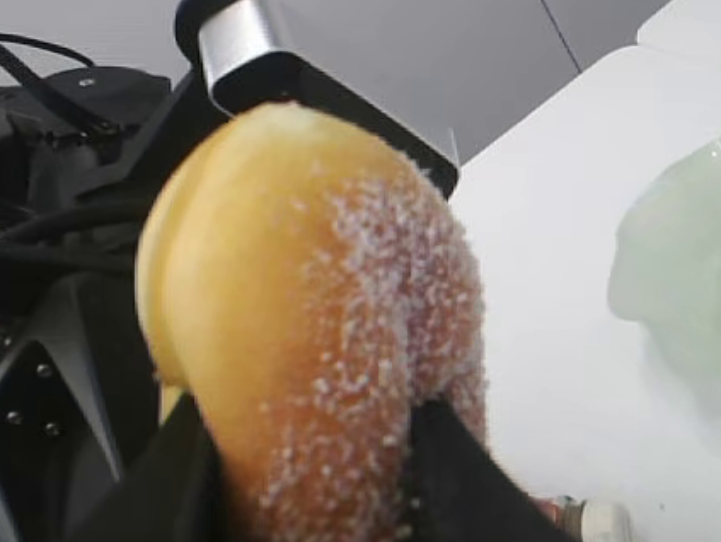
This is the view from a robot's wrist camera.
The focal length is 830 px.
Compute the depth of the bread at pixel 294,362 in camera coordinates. 87 mm.
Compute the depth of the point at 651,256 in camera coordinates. 549 mm.
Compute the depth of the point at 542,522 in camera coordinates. 83 mm.
